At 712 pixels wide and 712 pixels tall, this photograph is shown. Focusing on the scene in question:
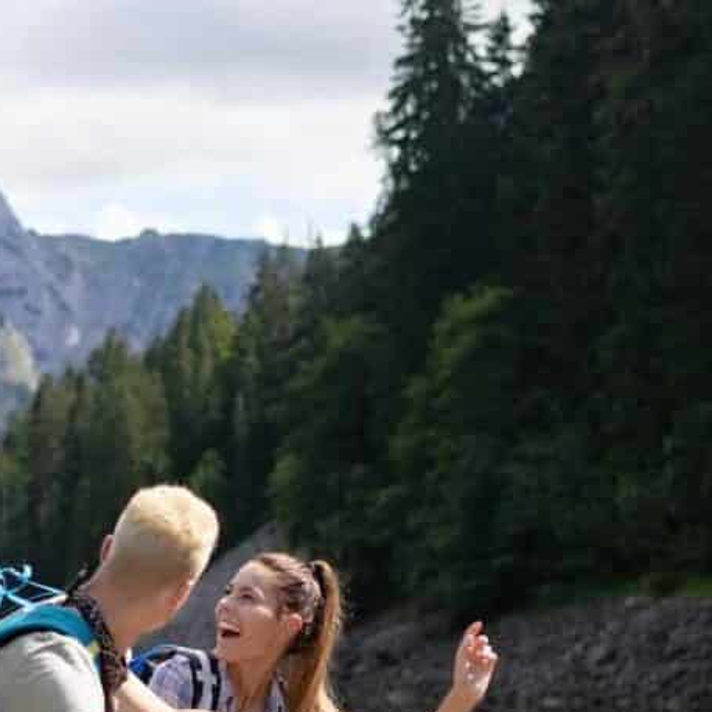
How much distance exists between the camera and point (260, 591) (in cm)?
655

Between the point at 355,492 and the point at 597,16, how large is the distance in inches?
519

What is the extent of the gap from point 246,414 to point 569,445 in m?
31.5

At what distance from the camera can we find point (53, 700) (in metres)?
4.72

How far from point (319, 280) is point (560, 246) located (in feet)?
78.4

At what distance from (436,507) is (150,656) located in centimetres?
4398

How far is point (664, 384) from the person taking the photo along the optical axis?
4479cm

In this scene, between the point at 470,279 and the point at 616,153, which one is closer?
the point at 616,153

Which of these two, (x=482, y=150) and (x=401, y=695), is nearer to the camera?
(x=401, y=695)

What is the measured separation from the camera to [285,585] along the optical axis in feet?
21.6

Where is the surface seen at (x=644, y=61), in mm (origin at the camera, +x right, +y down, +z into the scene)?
(5955, -6095, 46993)

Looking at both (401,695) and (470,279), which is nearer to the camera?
(401,695)

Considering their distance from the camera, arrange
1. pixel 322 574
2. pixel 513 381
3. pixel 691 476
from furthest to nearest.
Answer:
pixel 513 381, pixel 691 476, pixel 322 574

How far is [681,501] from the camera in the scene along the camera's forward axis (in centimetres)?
4195

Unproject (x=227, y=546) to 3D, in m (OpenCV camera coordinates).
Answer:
(-4.23, 6.29, 73.82)

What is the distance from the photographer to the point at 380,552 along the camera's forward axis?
183 feet

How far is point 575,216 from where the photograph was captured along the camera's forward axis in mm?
50087

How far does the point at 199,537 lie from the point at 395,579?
161 ft

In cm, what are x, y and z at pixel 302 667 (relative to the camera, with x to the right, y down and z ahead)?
(-16, 93, 670)

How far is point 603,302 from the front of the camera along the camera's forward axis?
159ft

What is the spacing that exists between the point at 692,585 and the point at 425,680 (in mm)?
7408

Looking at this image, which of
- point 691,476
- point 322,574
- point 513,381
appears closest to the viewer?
point 322,574

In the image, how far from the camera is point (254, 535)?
7058cm
